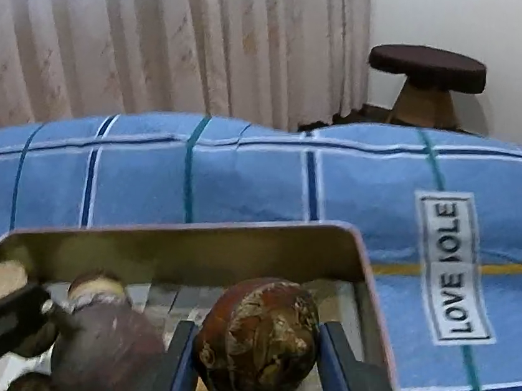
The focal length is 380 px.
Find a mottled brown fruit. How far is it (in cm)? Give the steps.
Pixel: (256, 339)
Opposite edges: (210, 310), (307, 374)
Span in pixels = sqrt((307 - 210)^2 + (374 - 310)^2) = 116 px
Actual span ≈ 3.3 cm
Depth = focal length * actual span / span in pixels = 380 * 3.3 / 116 = 10.8 cm
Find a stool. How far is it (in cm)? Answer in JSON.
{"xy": [436, 73], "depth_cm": 149.4}
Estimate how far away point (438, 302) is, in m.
0.194
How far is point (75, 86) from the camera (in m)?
1.045
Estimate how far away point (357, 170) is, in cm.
21.7
